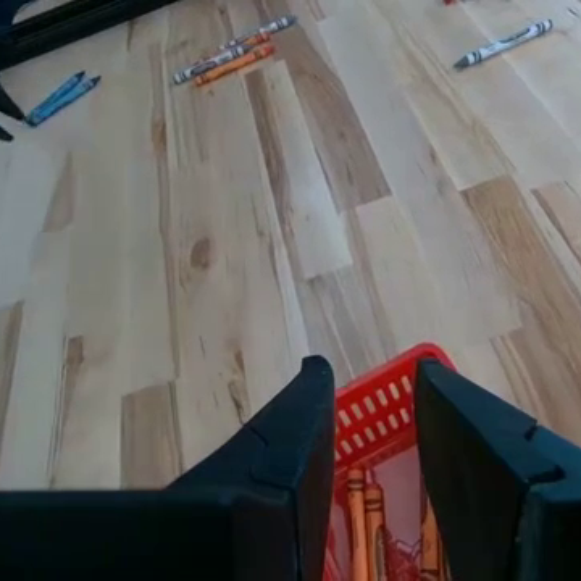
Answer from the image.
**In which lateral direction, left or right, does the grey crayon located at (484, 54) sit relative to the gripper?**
right

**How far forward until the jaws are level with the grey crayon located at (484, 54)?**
39.8 centimetres

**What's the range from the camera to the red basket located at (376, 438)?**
27.4 centimetres

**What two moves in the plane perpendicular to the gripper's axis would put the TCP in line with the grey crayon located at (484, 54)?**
right: 12.1 centimetres / up: 8.9 centimetres

